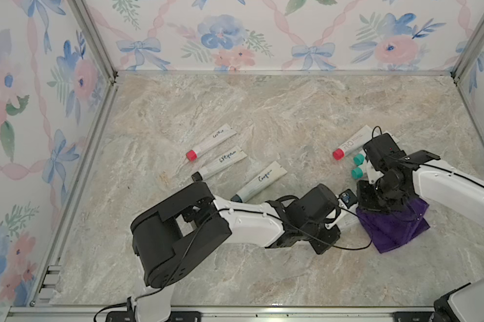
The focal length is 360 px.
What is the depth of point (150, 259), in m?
0.499
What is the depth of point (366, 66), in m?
1.256
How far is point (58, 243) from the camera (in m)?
0.907
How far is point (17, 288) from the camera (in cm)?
80.9
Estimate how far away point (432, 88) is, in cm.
119.9
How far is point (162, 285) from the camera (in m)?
0.502
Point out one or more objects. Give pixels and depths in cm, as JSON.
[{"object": "white tube dark cap", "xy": [230, 157], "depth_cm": 101.3}, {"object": "white tube", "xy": [274, 172], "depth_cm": 98.9}]
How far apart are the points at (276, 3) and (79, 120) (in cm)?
68.1
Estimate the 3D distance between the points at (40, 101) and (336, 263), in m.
0.808
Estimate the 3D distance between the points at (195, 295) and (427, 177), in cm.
55.4
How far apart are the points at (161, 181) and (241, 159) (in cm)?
22.2
